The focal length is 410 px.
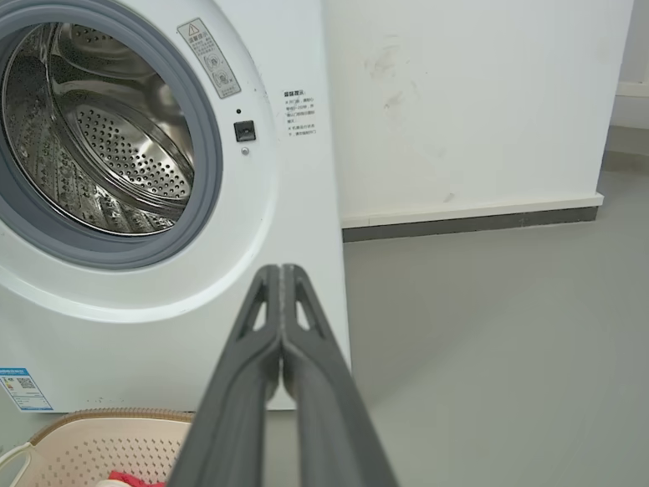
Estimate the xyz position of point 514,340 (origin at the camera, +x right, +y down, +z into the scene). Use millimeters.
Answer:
(353, 182, 816)

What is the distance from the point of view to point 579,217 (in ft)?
3.823

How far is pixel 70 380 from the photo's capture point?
636 millimetres

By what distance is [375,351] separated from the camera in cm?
81.6

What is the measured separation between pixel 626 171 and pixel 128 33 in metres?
1.530

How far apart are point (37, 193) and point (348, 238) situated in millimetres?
776

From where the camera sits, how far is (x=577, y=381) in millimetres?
725

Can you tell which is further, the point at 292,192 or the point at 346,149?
the point at 346,149

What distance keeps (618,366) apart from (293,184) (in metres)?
0.657

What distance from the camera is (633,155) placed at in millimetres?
1463

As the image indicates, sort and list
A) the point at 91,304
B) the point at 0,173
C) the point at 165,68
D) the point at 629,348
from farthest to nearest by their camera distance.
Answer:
1. the point at 629,348
2. the point at 91,304
3. the point at 0,173
4. the point at 165,68

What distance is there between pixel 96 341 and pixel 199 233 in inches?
10.09

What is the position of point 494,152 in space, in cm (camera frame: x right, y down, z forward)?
(41.0, -22.2, 107.2)

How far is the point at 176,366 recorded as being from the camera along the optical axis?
618mm

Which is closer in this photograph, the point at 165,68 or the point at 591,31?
the point at 165,68

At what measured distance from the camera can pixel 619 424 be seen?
0.648m

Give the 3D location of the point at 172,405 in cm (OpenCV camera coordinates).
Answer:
(-25.6, 27.3, 66.3)

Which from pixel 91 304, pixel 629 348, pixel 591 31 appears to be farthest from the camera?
pixel 591 31

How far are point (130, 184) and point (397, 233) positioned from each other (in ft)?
2.274

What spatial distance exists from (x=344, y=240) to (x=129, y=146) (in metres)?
0.603

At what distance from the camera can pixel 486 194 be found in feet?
3.683

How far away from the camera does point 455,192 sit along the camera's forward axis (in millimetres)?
1116

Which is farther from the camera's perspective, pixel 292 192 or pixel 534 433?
pixel 534 433
